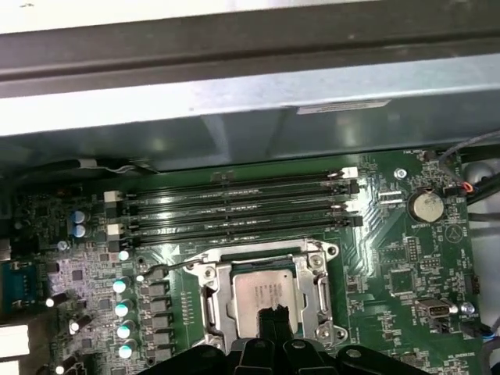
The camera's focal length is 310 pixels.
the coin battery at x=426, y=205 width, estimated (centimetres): 2.3
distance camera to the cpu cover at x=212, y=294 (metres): 0.201
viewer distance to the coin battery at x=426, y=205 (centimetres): 20.3
